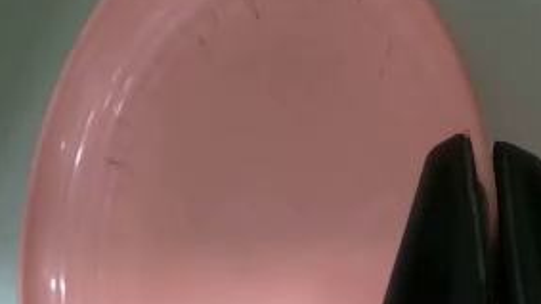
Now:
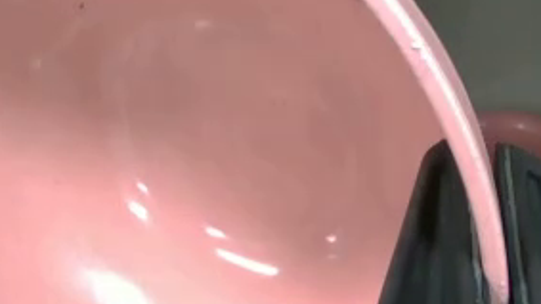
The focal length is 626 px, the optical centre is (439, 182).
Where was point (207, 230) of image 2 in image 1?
out of view
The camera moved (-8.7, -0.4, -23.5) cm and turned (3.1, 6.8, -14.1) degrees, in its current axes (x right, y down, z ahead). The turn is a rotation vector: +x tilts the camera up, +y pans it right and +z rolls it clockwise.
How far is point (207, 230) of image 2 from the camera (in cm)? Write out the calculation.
Match in image 1: out of view, so can't triangulate
Depth ~ 16.3 cm
